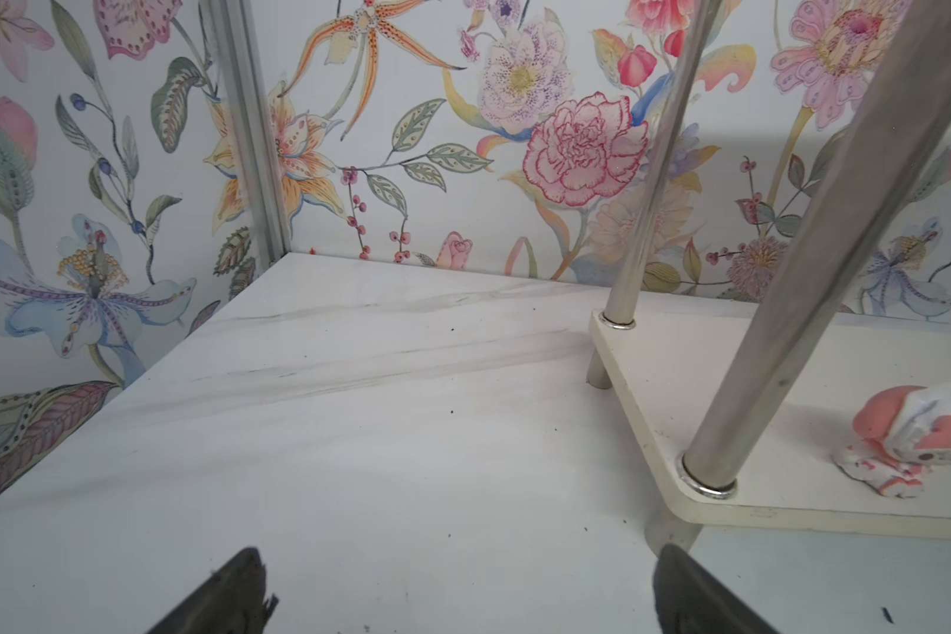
Operator: How far are the tips of the gripper jaws from the white-pink figurine at pixel (917, 426)? (in cm)
Robot: About 23.9 cm straight-line.
